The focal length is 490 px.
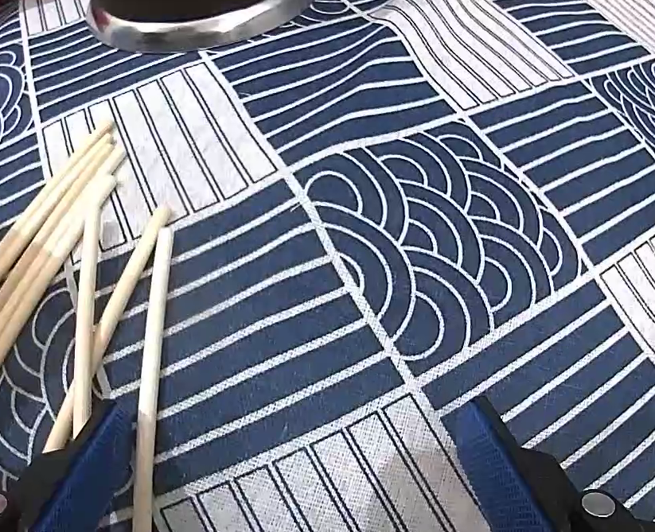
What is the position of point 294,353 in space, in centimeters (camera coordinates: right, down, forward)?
(-0.9, 2.3, 13.0)

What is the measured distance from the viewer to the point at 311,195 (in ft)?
0.506

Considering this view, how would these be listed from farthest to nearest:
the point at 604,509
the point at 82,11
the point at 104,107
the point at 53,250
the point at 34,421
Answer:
the point at 82,11, the point at 104,107, the point at 53,250, the point at 34,421, the point at 604,509

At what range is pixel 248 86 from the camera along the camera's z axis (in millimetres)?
178

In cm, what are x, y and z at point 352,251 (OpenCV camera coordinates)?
(0.7, -0.4, 14.5)

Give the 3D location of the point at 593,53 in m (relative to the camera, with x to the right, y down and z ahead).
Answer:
(0.136, -0.106, 0.205)

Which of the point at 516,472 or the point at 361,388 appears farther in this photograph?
the point at 361,388

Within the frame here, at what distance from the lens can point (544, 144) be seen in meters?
0.171

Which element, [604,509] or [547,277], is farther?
[547,277]

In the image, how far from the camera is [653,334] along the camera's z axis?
0.135 meters

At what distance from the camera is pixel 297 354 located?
0.130 meters

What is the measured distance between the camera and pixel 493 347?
0.436ft

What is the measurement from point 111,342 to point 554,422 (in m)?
0.127

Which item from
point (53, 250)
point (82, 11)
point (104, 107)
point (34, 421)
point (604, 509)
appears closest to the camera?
point (604, 509)

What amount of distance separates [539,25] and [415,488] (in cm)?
22.0

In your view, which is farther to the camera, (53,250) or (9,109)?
(9,109)

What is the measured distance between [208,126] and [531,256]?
11.8cm

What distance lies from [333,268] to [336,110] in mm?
65

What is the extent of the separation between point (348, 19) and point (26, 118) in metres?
0.147

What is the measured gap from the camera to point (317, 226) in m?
0.149

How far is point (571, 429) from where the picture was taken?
121 mm

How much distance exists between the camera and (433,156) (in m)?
0.164

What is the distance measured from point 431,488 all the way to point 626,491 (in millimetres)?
62
